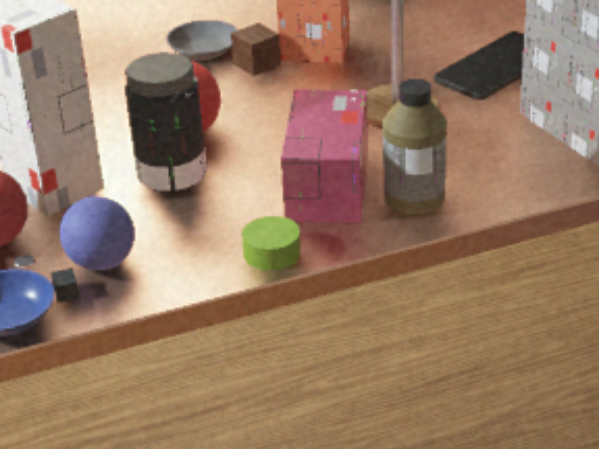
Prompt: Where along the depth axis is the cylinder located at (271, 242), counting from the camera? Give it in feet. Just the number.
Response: 4.0

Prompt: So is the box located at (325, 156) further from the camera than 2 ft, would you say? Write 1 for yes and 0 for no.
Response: 1

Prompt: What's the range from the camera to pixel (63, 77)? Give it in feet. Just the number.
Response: 4.1

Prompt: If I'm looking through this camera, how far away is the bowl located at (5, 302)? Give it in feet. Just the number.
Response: 3.9

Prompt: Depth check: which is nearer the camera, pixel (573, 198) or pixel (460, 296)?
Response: pixel (573, 198)

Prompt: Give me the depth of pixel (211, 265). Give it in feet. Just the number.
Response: 4.0

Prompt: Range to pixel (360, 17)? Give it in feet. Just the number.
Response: 5.3

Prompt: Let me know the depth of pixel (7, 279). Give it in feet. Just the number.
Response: 3.9

